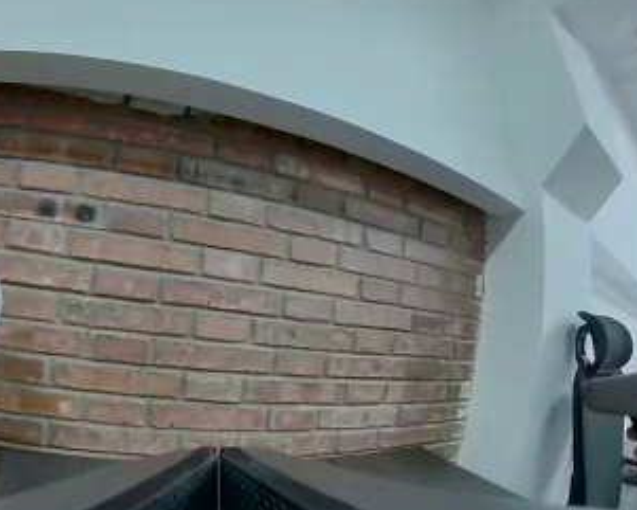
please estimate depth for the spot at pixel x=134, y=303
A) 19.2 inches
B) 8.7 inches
A
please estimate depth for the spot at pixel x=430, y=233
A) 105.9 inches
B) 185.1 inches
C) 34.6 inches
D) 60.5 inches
C
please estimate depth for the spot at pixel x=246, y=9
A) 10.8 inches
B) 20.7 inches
B
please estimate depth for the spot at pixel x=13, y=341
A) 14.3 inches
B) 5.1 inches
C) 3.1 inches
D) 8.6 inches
A
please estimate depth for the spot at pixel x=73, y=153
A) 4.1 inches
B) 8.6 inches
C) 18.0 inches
C
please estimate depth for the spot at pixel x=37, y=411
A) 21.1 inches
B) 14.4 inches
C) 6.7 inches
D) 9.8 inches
B
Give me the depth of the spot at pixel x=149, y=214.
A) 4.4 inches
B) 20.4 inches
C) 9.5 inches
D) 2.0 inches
B
